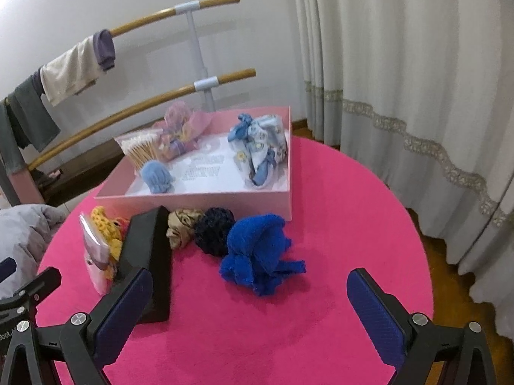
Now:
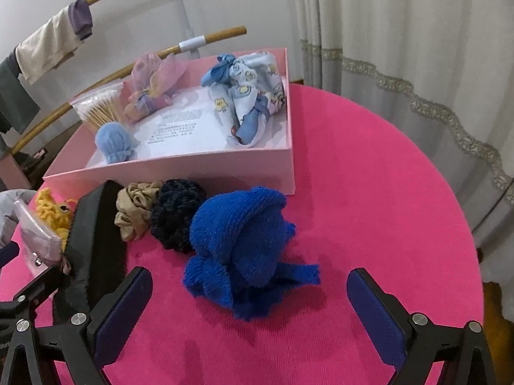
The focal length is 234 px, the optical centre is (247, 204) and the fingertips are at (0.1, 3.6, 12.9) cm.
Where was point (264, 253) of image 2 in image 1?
[272, 251]
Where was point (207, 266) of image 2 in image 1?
[237, 259]
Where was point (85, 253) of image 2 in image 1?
[140, 258]
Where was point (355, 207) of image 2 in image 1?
[333, 230]
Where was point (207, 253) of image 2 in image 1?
[238, 251]
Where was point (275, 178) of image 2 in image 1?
[278, 210]
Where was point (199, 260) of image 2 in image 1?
[231, 256]
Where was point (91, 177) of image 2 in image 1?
[137, 202]
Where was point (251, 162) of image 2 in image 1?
[262, 200]
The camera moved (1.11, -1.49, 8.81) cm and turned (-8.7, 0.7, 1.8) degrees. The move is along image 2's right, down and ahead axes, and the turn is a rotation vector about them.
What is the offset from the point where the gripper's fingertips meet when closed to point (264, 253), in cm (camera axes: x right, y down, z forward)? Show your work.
Same point in image 1: (272, 251)
Lens distortion: small
With the camera's turn undone = (272, 251) rotated by (8.7, -0.7, -1.8) degrees = (270, 214)
Shift in y = 214 − 253 = -39 px
Pixels from centre = 214 − 204 = 10 px
Depth = (focal length × move down − pixels from centre × move ahead) / shift = (234 × (-1.49) − 10 × 8.81) / (-39) = (-348.66 − 88.1) / (-39) = -436.76 / (-39) = 11.2 cm
Right of the camera = (x − centre x) × depth / focal length = (264 − 247) × 11.2 / 234 = 0.8 cm
Down from the camera = (y − centre y) × depth / focal length = (253 − 204) × 11.2 / 234 = 2.3 cm
From the fingertips = (right, down, depth) − fingertips = (0.8, 2.3, 11.2) − (0.1, 3.6, 12.9) = (0.7, -1.3, -1.7) cm
Between the fingers? maybe
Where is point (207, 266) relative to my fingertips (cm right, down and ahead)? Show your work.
Same point in image 1: (237, 259)
Lens distortion: small
With the camera's turn undone = (237, 259) rotated by (8.7, -0.7, -1.8) degrees = (236, 223)
Shift in y = 223 − 266 = -43 px
Pixels from centre = 223 − 204 = 19 px
Depth = (focal length × move down − pixels from centre × move ahead) / shift = (234 × (-1.49) − 19 × 8.81) / (-43) = (-348.66 − 167.39) / (-43) = -516.05 / (-43) = 12.0 cm
Right of the camera ≈ -2.2 cm
Down from the camera ≈ 3.3 cm
From the fingertips = (right, down, depth) − fingertips = (-2.2, 3.3, 12.0) − (0.1, 3.6, 12.9) = (-2.3, -0.3, -0.9) cm
Between the fingers? maybe
